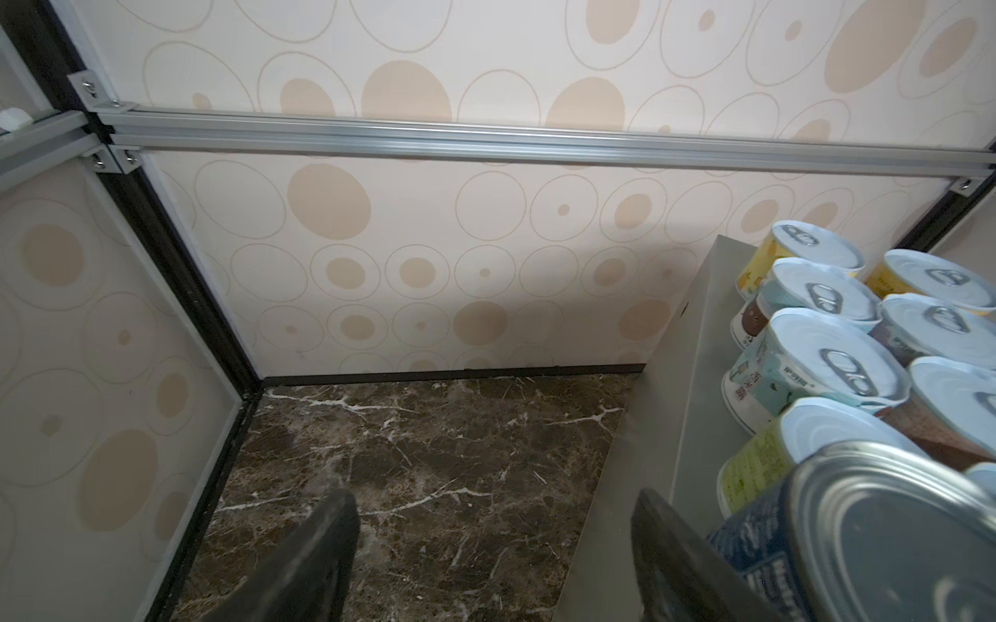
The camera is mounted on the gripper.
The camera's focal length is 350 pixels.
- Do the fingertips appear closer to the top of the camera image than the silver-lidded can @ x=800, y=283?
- No
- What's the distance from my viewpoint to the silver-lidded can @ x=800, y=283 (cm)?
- About 27.1 cm
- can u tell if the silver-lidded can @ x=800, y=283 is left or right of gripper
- Right
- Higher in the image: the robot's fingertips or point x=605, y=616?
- The robot's fingertips
